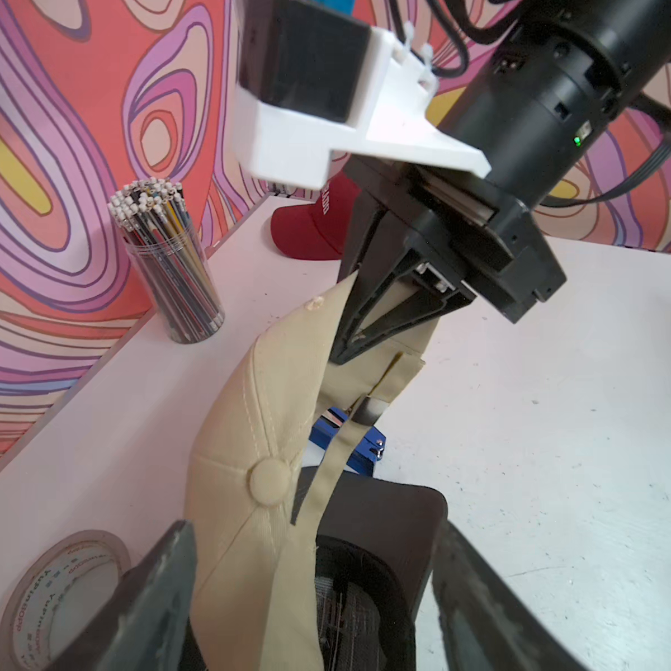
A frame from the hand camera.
* **TCP lateral offset to the strap seen at (328, 472):** Right: 1.3 centimeters.
* **gripper advance to level with the strap seen at (328, 472):** 11.5 centimeters.
* **approach-axis distance from the jaw tips to the metal buckle seen at (369, 411):** 12.7 centimeters.
* **the metal buckle seen at (369, 411) lateral side relative to the gripper:** Right.
